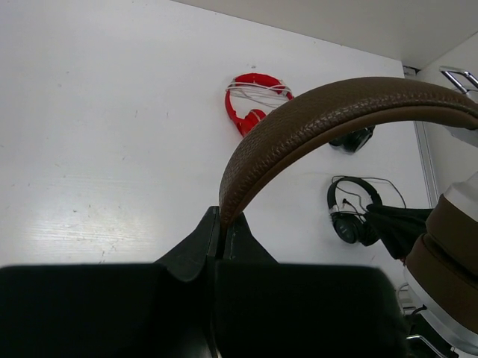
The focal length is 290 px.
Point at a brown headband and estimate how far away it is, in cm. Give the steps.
Location: (331, 111)
Edges: (222, 179), (445, 88)
Apparent size = sqrt((445 - 222)^2 + (179 - 88)^2) = 241 px
Real size: about 9.1 cm
Distance from the camera = focal length * real size / apparent size = 290 * 9.1 / 241 = 11.0 cm
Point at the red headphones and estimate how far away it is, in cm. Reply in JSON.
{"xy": [244, 124], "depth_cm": 62.8}
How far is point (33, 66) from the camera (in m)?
0.571
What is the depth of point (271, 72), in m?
0.757
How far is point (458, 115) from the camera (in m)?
0.112
